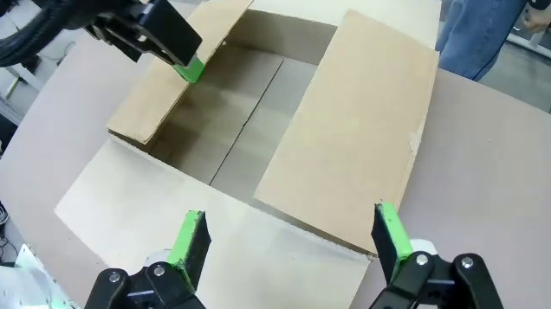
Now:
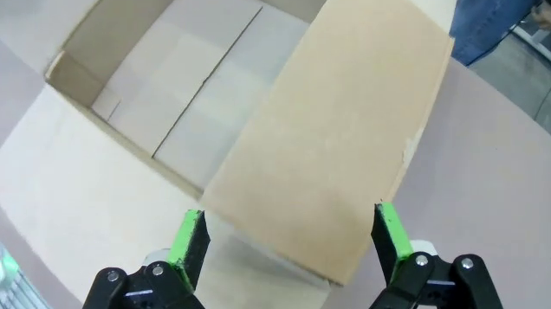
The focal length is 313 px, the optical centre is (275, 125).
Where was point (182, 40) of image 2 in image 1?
[219, 95]
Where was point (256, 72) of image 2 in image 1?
[283, 111]
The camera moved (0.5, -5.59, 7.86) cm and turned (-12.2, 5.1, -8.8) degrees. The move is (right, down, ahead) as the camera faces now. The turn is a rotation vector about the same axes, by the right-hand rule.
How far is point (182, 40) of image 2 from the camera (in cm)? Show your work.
Same point in image 1: (219, 95)
Lens distortion: too large to triangulate
Estimated depth ≈ 39.0 cm
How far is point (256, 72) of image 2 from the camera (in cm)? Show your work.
Same point in image 1: (283, 111)
Lens distortion: small
Without the rotation = (283, 111) rotated by (12.2, -5.1, 8.8) degrees = (262, 42)
Parallax in y = 42 − 72 = -30 px
Pixels from centre = 42 − 125 = -83 px
Depth = (focal length × move down − pixels from centre × move ahead) ÷ parallax = (313 × (-5.59) − (-83) × 7.86) ÷ (-30) = (-1749.67 − (-652.38)) ÷ (-30) = -1097.29 ÷ (-30) = 36.6 cm
